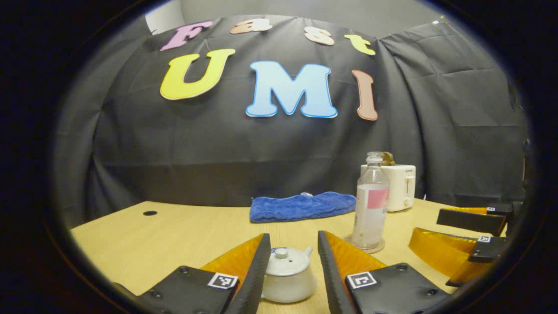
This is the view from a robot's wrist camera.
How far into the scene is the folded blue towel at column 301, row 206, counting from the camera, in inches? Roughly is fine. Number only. 20
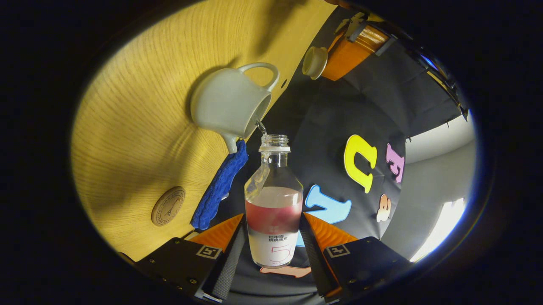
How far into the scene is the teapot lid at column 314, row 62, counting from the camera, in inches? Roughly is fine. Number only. 5
